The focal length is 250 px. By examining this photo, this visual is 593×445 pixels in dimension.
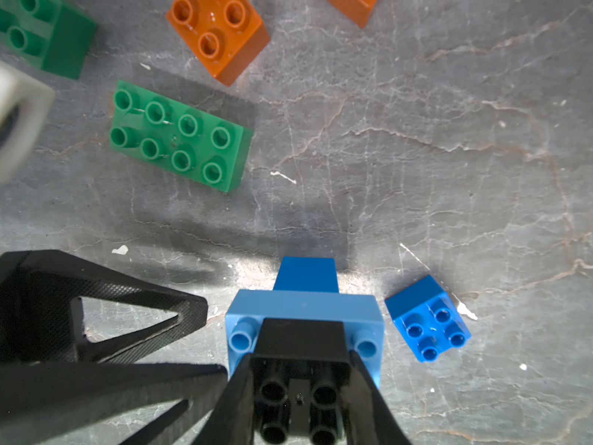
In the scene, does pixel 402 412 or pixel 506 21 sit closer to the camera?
pixel 506 21

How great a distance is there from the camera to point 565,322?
149 mm

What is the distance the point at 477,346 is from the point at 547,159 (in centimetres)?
11.1

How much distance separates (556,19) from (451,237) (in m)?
0.104

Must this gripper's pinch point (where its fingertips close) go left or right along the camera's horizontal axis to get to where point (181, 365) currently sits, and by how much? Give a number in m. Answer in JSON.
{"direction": "left", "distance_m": 0.044}

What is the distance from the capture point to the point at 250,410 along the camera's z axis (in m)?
0.077

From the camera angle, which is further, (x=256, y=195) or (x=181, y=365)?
(x=256, y=195)

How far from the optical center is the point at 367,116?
0.428ft

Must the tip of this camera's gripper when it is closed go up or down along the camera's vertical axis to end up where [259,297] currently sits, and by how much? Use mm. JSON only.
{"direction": "up", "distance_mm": 19}

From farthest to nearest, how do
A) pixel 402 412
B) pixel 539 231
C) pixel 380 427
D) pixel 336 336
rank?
pixel 402 412 > pixel 539 231 > pixel 336 336 > pixel 380 427

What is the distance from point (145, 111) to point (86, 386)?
10.3cm

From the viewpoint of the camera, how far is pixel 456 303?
153mm

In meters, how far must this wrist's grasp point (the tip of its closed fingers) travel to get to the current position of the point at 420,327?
0.076

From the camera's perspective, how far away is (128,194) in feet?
0.502

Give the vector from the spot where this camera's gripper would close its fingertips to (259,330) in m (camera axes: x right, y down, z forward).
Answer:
(-0.016, -0.010, 0.005)

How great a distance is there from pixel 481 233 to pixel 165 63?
0.195m

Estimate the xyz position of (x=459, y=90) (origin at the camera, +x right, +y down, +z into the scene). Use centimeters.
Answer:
(8.2, -6.2, 12.4)

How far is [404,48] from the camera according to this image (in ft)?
0.398

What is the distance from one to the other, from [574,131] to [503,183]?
0.038m

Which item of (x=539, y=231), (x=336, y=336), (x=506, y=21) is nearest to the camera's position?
(x=336, y=336)

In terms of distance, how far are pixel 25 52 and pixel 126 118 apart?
0.049 m

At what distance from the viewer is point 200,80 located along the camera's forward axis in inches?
5.25

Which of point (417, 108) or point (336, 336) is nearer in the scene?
point (336, 336)

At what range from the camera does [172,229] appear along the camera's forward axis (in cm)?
15.6

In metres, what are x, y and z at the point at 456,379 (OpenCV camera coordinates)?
(0.107, 0.098, 0.166)

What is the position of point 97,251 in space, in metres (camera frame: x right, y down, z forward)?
(-0.131, 0.018, 0.165)

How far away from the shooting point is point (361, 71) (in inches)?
4.94
